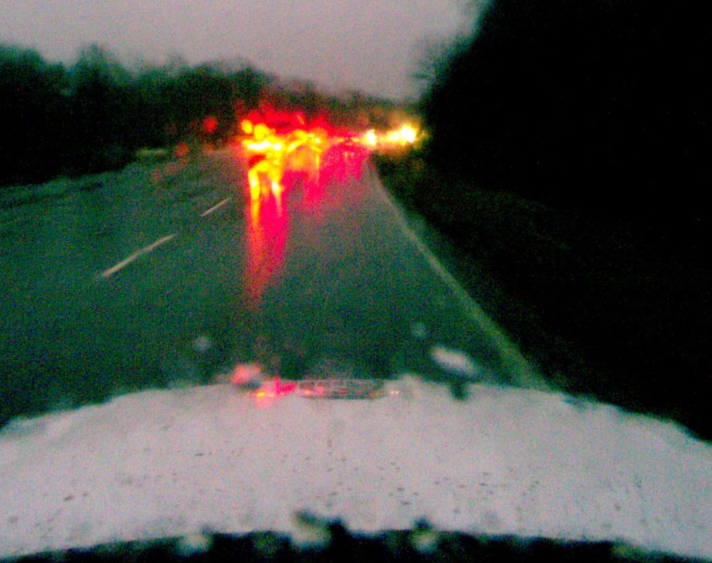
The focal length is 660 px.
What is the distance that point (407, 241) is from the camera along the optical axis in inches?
395

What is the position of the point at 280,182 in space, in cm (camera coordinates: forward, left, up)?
(3488, 407, 528)

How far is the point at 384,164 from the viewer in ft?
113

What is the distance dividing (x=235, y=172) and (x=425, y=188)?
58.7m

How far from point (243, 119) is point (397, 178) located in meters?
52.2

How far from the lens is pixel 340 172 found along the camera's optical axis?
46741 mm

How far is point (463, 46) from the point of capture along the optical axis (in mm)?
31690

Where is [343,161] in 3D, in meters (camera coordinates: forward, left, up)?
(46.63, 0.86, 8.56)

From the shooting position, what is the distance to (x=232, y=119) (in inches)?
2849

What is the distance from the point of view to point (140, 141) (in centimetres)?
3426

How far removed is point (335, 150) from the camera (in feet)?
152

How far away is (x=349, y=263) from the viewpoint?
8.28 meters

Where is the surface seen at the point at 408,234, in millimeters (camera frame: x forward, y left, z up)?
(10972, -858, 799)

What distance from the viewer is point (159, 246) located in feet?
31.5

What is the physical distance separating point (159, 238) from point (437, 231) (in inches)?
184
